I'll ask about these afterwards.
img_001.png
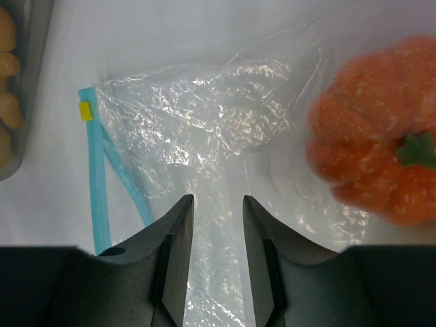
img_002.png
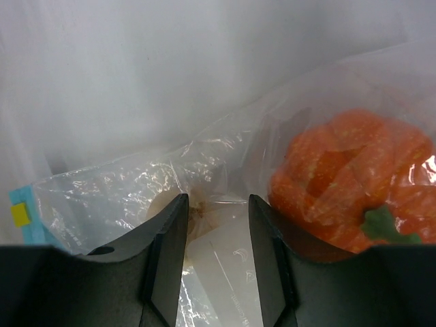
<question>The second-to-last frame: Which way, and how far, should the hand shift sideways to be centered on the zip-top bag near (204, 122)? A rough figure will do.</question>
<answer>10 mm left.</answer>
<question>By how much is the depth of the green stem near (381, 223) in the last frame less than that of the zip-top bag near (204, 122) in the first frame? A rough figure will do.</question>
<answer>93 mm.</answer>
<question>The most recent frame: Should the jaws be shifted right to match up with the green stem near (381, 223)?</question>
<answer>Yes.</answer>
